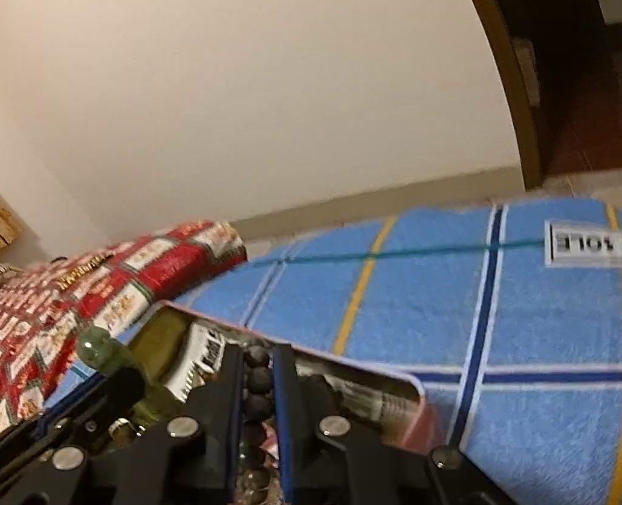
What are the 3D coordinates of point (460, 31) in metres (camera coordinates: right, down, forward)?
(0.443, -0.610, 0.846)

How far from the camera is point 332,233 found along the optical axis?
0.926 ft

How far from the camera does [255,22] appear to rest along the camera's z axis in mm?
997

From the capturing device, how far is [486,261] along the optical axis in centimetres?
18.6

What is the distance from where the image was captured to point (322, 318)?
0.221m

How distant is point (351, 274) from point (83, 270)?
0.608 m

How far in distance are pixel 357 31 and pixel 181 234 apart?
80.3 centimetres

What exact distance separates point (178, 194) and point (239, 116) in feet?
1.931

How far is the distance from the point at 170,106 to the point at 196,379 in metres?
1.365

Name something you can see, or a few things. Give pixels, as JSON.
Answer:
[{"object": "dark bead bracelet", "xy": [255, 386]}]

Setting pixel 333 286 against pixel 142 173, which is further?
pixel 142 173

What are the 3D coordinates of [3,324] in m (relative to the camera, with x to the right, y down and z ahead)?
(-0.809, 0.191, 0.721)

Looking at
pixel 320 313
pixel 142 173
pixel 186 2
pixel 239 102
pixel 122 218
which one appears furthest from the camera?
pixel 122 218

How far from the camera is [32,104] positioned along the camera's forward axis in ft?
4.898

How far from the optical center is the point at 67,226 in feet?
6.494

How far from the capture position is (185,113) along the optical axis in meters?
1.326

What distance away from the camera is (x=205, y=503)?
0.200ft

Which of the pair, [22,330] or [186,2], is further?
[186,2]
